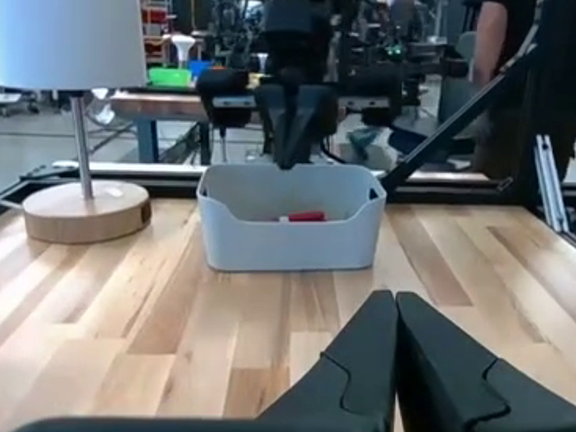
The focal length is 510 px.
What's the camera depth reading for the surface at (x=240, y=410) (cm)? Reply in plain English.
Depth: 34.4 cm.
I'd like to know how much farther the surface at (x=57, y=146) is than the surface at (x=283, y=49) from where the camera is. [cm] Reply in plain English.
354.5 cm.
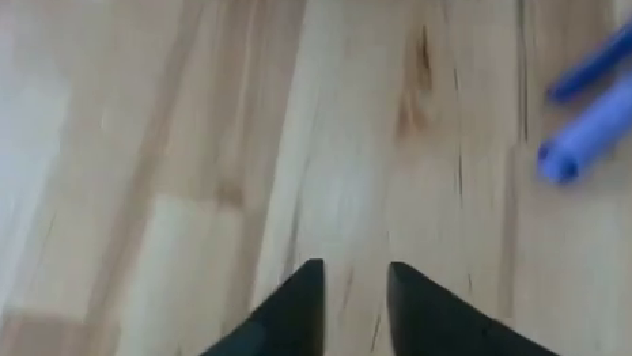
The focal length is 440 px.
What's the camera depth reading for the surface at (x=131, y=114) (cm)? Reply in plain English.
Depth: 18.0 cm.
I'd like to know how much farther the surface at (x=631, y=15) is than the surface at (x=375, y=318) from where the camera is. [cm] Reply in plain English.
3.6 cm.
